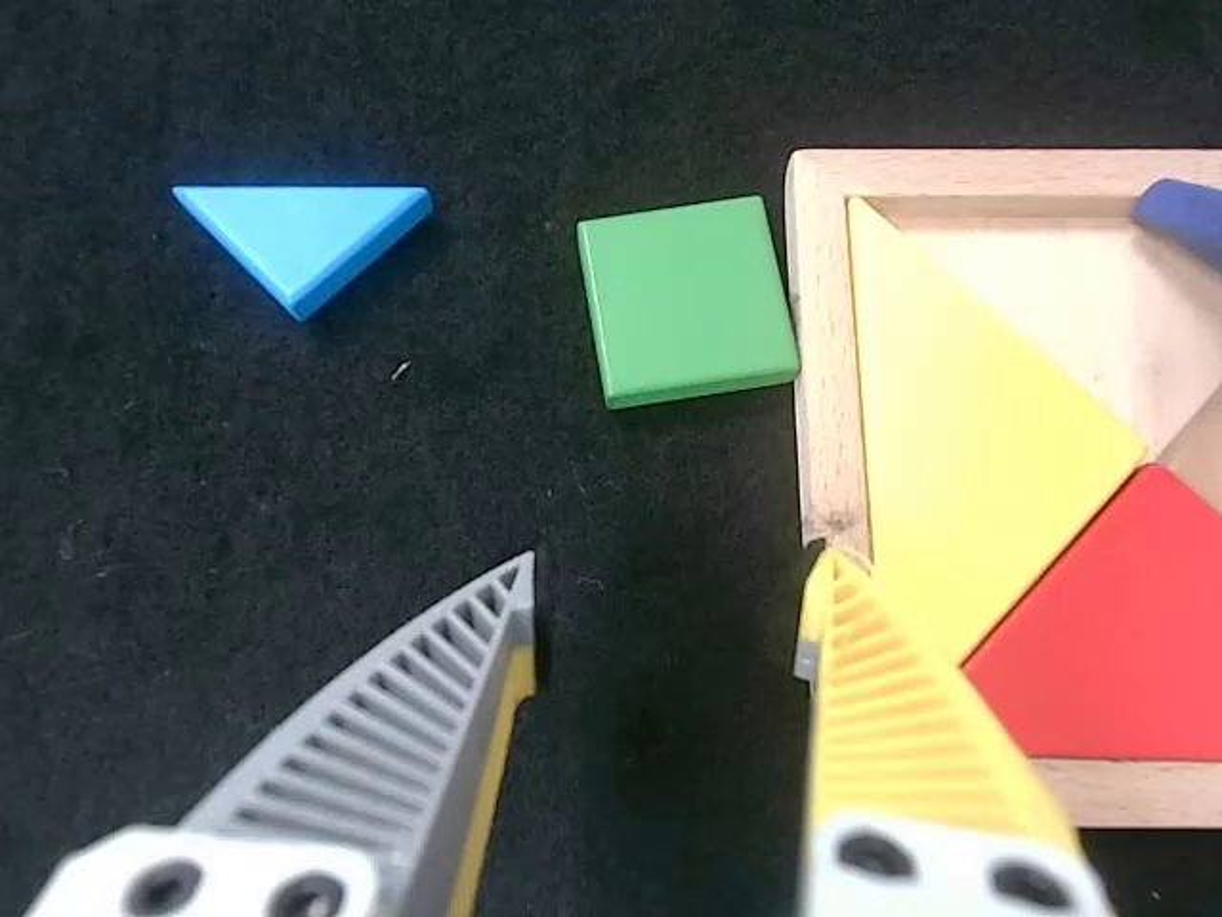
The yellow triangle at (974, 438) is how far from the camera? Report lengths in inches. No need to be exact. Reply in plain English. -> 6 inches from the camera.
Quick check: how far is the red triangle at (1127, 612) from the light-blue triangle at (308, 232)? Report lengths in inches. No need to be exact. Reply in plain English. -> About 6 inches.
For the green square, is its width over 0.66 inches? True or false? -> True.
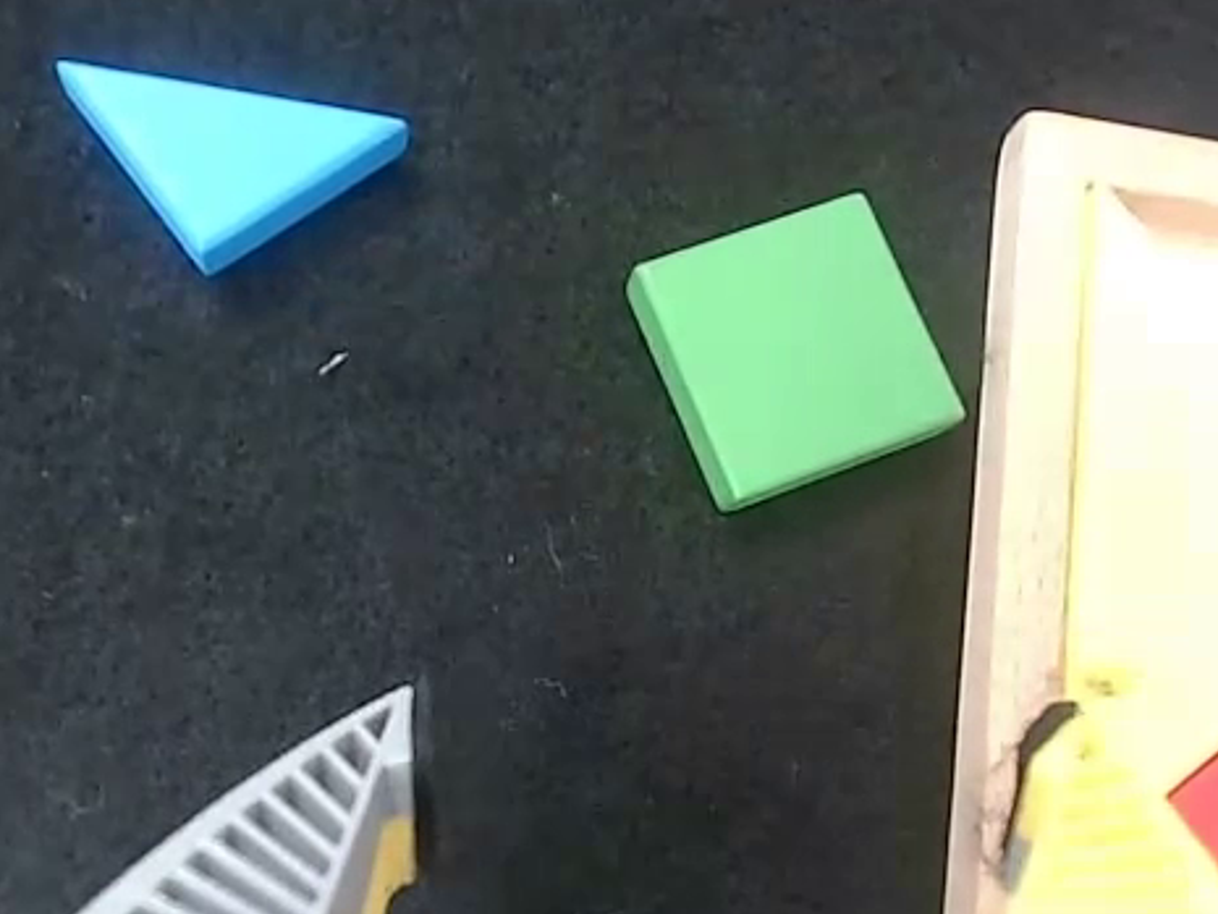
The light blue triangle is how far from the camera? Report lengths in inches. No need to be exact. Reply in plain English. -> 6 inches from the camera.
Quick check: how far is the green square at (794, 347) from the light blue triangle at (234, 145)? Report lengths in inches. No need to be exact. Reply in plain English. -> About 3 inches.
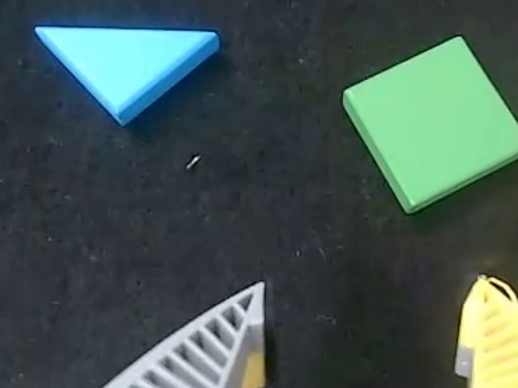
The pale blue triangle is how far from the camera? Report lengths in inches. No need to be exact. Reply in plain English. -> 6 inches from the camera.
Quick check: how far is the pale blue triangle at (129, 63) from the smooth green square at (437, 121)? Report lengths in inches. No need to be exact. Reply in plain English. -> About 3 inches.
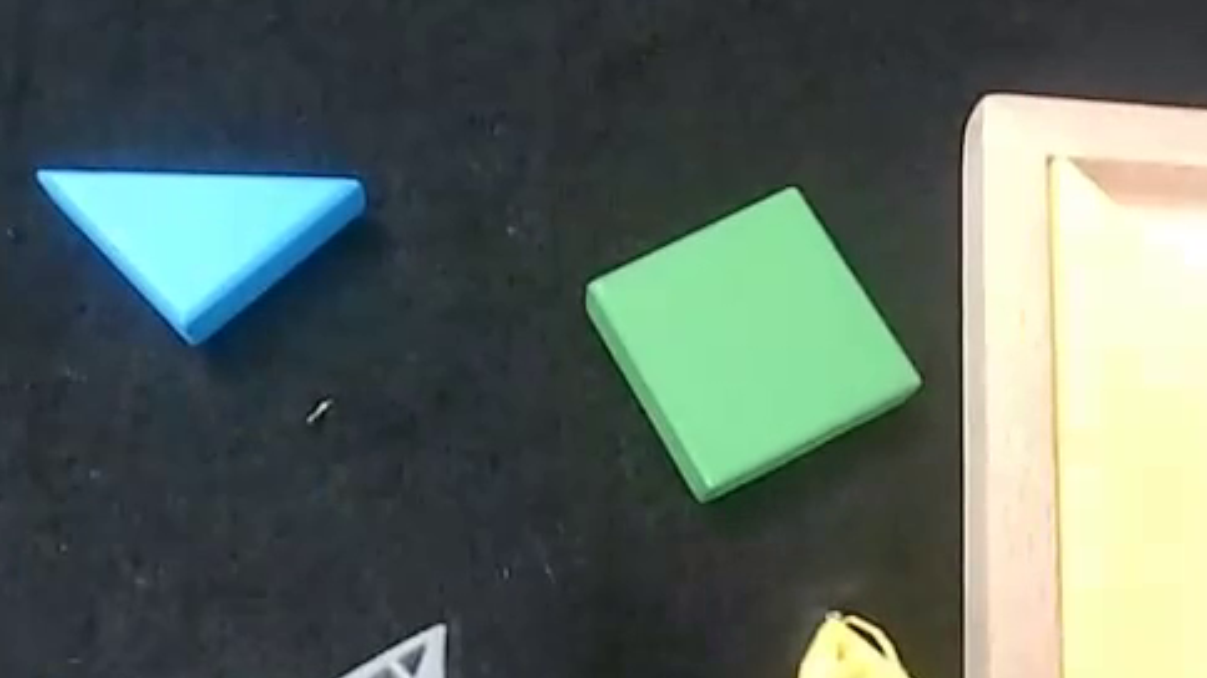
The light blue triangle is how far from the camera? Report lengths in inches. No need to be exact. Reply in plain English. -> 6 inches from the camera.
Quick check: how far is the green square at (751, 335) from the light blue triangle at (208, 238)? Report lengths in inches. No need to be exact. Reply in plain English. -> About 3 inches.
